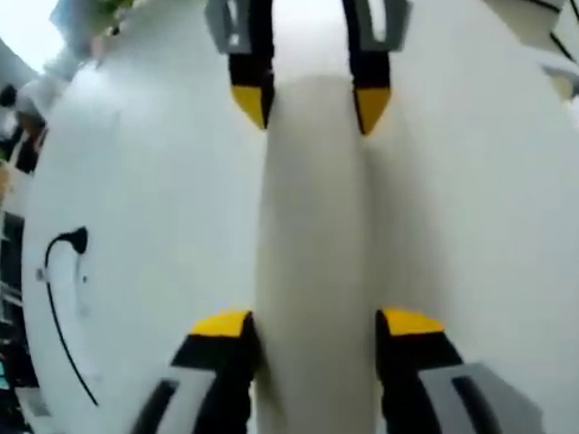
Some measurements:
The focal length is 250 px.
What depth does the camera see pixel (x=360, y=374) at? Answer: Around 9.2 centimeters.
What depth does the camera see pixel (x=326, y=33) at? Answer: Around 20.9 centimeters.
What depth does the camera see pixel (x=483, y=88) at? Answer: Around 14.6 centimeters.
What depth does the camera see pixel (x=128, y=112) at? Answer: Around 28.6 centimeters.
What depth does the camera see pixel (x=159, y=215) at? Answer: Around 21.0 centimeters.
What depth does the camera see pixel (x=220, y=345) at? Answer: Around 8.2 centimeters.
